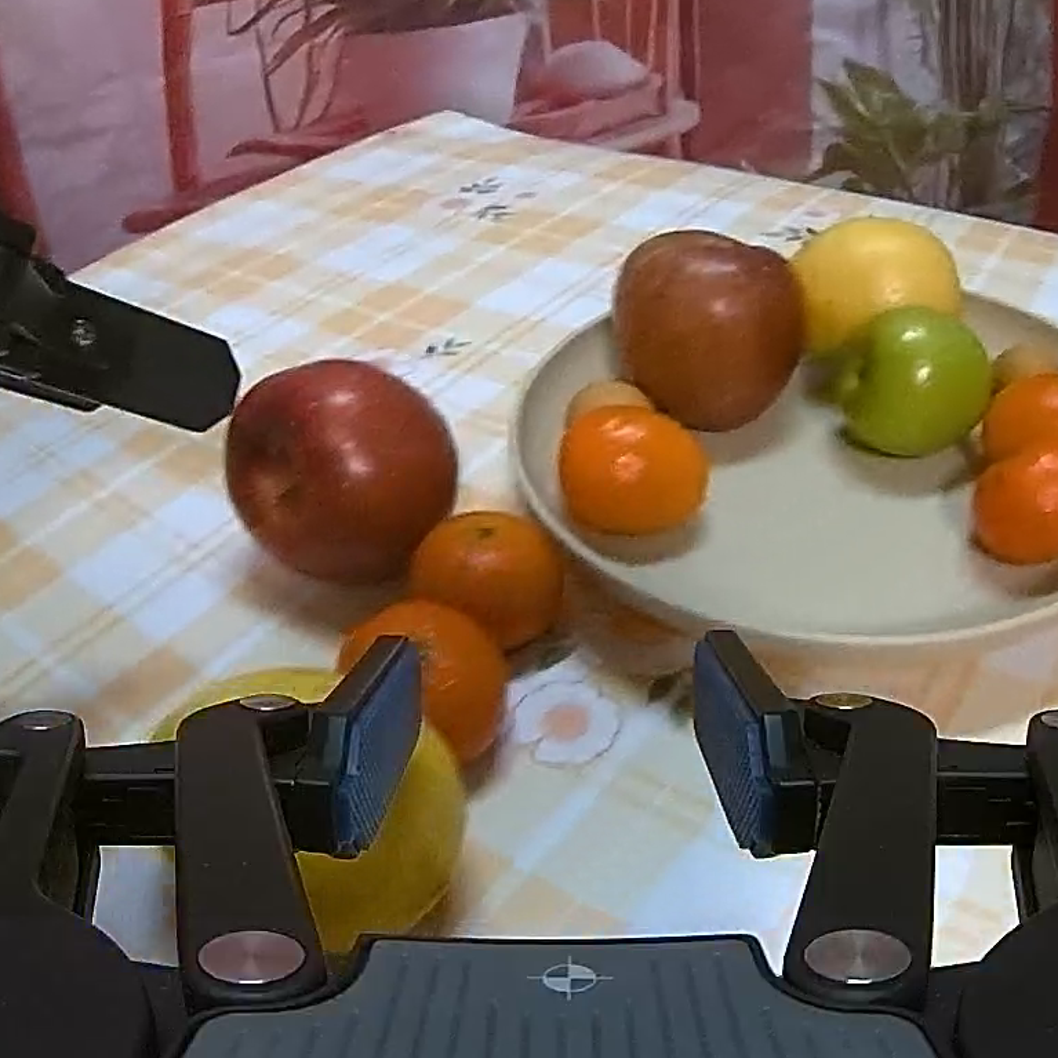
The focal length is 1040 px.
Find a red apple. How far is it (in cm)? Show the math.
Pixel: (340, 454)
Edges: (268, 552), (404, 382)
Size in pixels = √((404 - 268)² + (552 - 382)²) = 218 px
Real size ≈ 5.9 cm
Distance = focal length · real size / size in pixels = 1040 · 5.9 / 218 = 28.1 cm
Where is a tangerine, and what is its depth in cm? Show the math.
Pixel: (631, 468)
Edges: (559, 471), (708, 471)
Size in pixels = 708 - 559 = 149 px
Real size ≈ 4.1 cm
Distance = focal length · real size / size in pixels = 1040 · 4.1 / 149 = 28.6 cm
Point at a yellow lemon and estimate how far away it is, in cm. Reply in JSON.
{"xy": [393, 884], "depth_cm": 16.9}
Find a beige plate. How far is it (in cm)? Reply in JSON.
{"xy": [814, 542], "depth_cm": 28.1}
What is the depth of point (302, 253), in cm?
51.0
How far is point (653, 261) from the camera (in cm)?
31.3
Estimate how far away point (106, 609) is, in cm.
28.5
